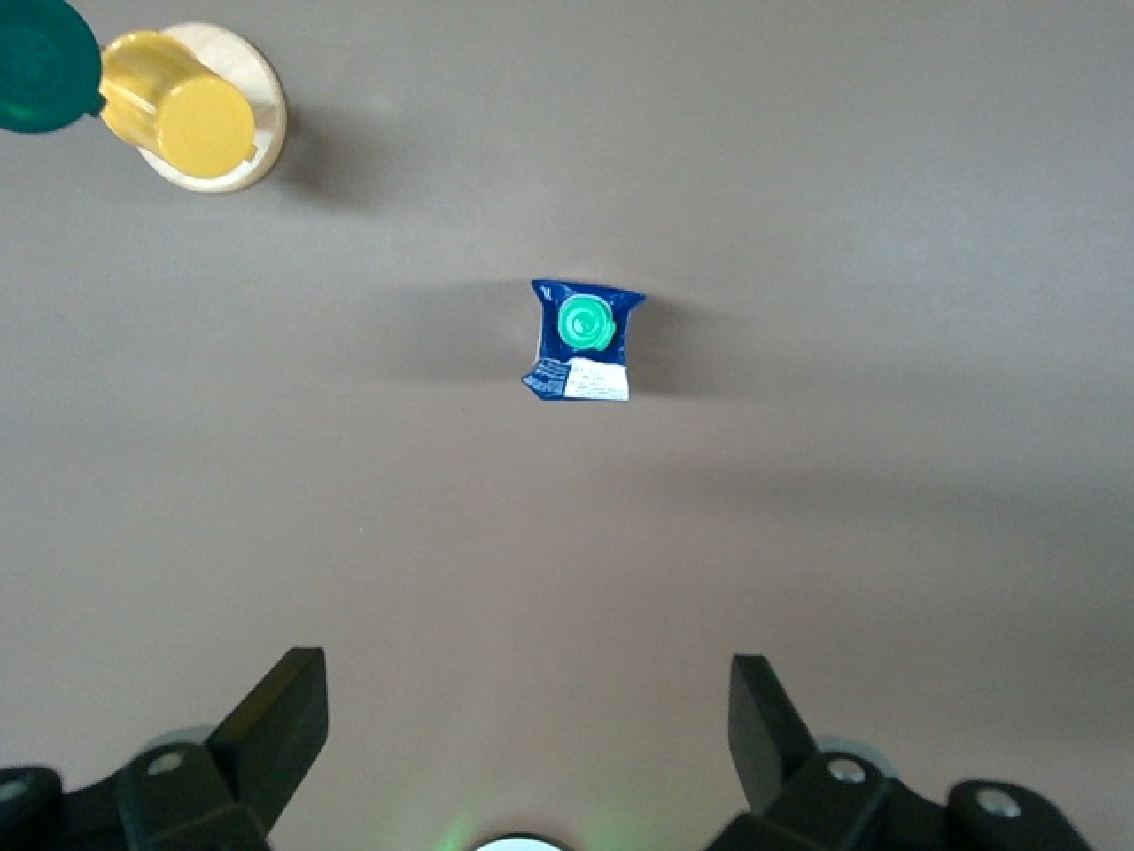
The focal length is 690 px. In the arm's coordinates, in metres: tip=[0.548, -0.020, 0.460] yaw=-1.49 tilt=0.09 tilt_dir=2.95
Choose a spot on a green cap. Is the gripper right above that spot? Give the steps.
Green cap: pixel (589, 327)
Going straight down, the gripper lands at: (574, 410)
Error right in the picture ~ 0.015 m
Error up in the picture ~ 0.080 m
Picture right, in the arm's axes = (cos(yaw), sin(yaw)) = (cos(-1.49), sin(-1.49)) = (0.081, -0.997)
Picture up, in the arm's axes = (-sin(yaw), cos(yaw)) = (0.997, 0.081)
Move = error right * picture right + error up * picture up = 0.015 * (0.081, -0.997) + 0.080 * (0.997, 0.081) = (0.081, -0.008) m
Target = tip + move = (0.548, -0.020) + (0.081, -0.008) = (0.629, -0.028) m
Distance to move = sqrt(0.081**2 + (-0.008)**2) = 0.081 m
Lined up (within 0.02 m)? 0.081 >= 0.02, so no
